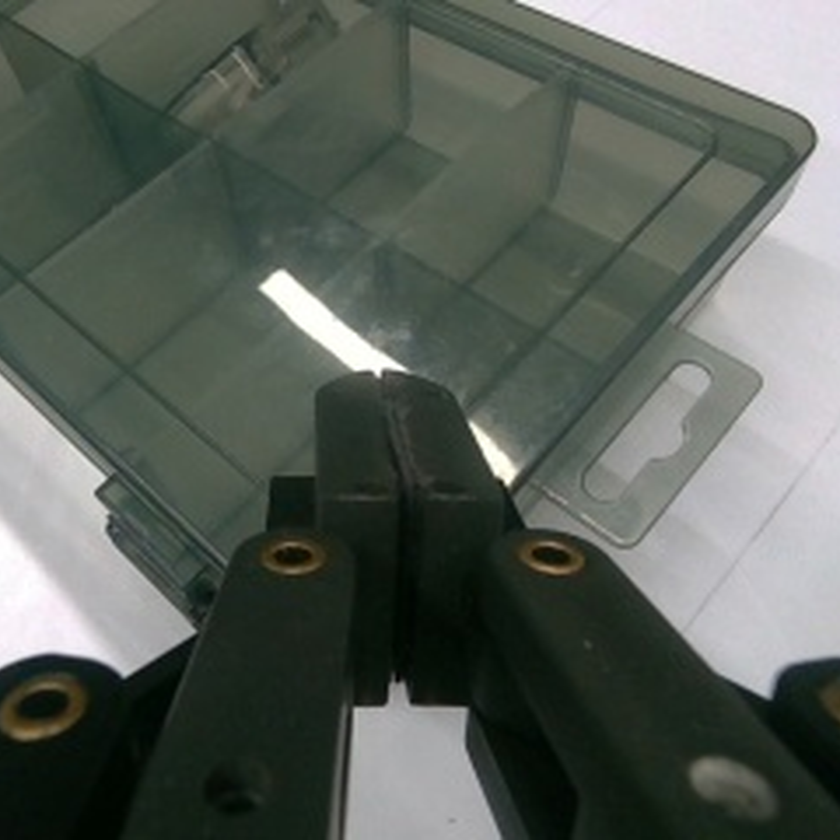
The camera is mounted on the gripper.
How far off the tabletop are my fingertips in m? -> ~0.049 m
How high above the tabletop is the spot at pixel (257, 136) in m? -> ~0.036 m
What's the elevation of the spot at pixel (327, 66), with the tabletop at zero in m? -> ~0.039 m
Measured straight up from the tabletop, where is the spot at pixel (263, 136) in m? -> ~0.035 m
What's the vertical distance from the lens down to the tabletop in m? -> ~0.149 m
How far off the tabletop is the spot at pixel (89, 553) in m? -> ~0.000 m
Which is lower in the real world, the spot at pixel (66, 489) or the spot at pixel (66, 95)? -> the spot at pixel (66, 489)
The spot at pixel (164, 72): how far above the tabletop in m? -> ~0.037 m
